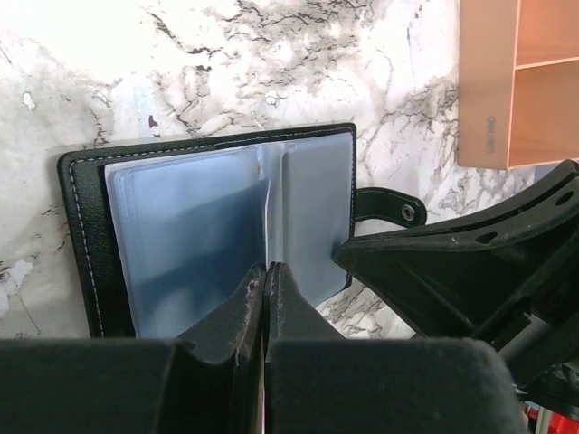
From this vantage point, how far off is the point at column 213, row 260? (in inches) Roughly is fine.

6 inches.

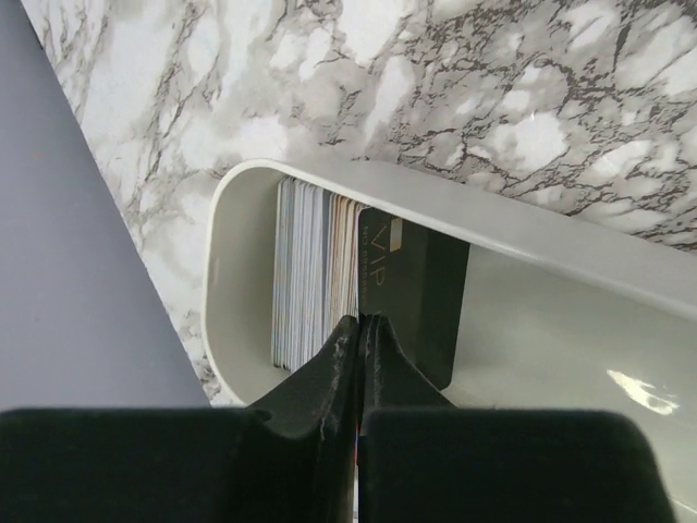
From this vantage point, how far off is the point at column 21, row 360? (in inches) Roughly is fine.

13 inches.

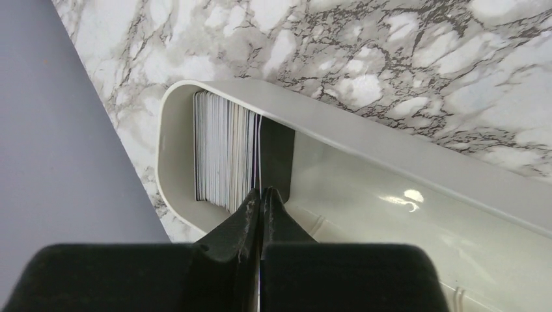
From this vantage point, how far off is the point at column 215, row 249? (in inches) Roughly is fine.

3 inches.

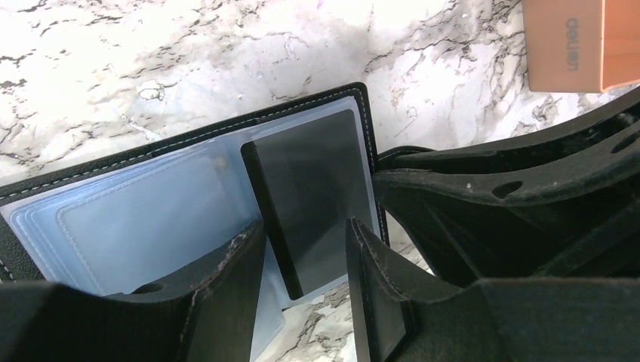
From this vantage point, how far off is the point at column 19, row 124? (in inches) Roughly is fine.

4 inches.

